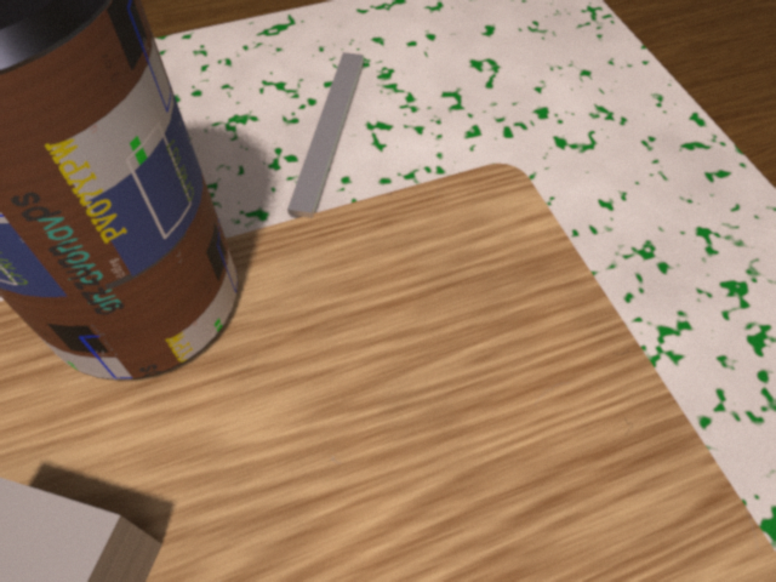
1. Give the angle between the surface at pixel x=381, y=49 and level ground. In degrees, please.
0 degrees.
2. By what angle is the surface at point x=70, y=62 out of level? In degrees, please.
90 degrees.
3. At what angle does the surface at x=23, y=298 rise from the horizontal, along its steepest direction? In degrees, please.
90 degrees.
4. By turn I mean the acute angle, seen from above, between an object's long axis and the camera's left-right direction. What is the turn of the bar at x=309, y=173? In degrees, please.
79 degrees.
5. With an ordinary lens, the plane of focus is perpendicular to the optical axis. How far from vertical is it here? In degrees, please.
57 degrees.
